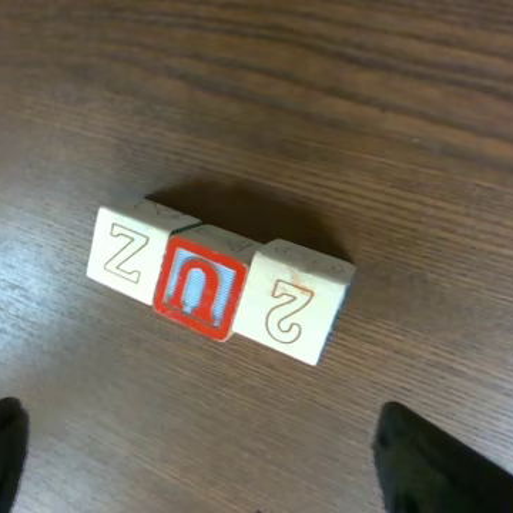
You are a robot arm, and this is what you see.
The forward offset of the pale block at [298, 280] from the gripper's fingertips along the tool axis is 5.7 cm.
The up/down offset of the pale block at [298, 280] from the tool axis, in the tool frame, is 0.4 cm up.
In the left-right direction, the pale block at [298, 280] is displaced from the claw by 3.1 cm right.
